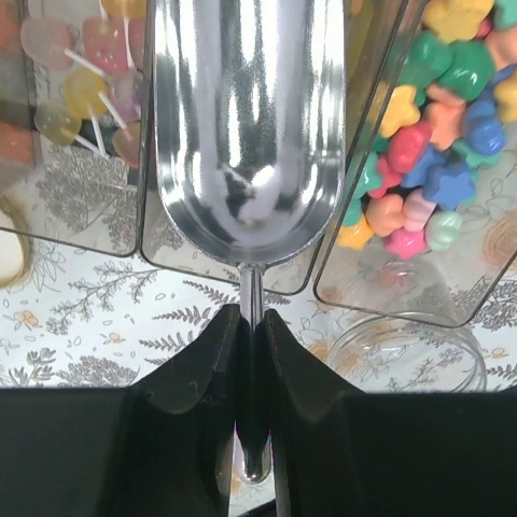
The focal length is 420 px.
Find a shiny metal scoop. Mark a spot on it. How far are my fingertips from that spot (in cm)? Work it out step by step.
Where the fingertips would meet: at (249, 313), depth ~ 14.9 cm
Shiny metal scoop: at (251, 81), depth ~ 10.3 cm
Forward = object depth - fingertip depth = 10.3 - 14.9 = -4.6 cm
Right of the fingertips ~ 0.1 cm
Down from the fingertips ~ -6.2 cm
Distance = sqrt(forward**2 + right**2 + down**2) = sqrt((-4.6)**2 + 0.1**2 + (-6.2)**2) = 7.7 cm
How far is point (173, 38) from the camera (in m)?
0.101
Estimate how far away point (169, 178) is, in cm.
11.6
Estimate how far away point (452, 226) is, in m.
0.221
